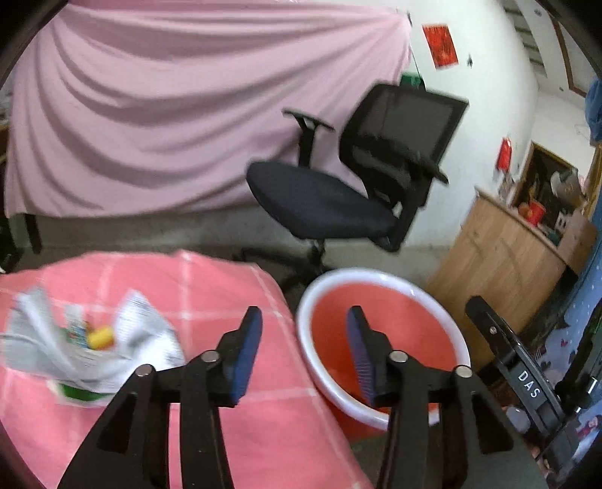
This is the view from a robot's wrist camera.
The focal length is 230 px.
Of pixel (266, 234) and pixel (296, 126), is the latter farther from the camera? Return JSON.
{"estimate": false}
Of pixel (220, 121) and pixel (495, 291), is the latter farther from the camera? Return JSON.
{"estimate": false}
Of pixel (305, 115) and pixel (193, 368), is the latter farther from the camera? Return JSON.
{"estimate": false}
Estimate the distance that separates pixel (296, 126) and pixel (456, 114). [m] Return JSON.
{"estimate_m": 0.626}
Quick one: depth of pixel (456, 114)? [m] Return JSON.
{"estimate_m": 0.504}
